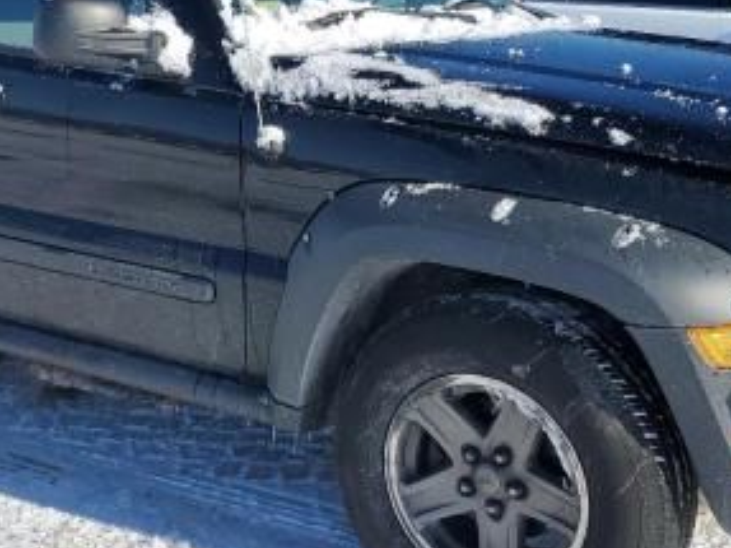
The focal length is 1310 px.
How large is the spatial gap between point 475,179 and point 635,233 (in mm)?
391

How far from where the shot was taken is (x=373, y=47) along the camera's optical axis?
3.44 metres

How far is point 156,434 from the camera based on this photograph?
14.2ft

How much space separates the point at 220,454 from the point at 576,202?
5.82 ft

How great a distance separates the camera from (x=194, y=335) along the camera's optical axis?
11.4ft

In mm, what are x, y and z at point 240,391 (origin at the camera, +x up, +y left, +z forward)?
(-305, 327, 3421)

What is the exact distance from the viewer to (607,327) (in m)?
2.95

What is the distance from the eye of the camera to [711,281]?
8.96 ft

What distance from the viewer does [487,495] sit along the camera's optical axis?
3.09 meters

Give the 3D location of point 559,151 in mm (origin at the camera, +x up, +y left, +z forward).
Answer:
(271, -427, 2899)

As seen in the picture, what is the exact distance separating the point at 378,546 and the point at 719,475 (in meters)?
0.87

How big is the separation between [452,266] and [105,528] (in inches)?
54.4

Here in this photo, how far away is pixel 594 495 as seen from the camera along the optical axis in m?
2.91

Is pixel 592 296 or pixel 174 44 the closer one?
pixel 592 296

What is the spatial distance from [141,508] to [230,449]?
1.52 ft

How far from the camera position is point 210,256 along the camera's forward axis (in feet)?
11.1

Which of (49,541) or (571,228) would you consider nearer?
(571,228)

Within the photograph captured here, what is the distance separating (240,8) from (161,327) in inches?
34.6

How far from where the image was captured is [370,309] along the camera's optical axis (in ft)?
10.7

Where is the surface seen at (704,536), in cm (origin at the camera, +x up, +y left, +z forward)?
(-73, -94, 370)
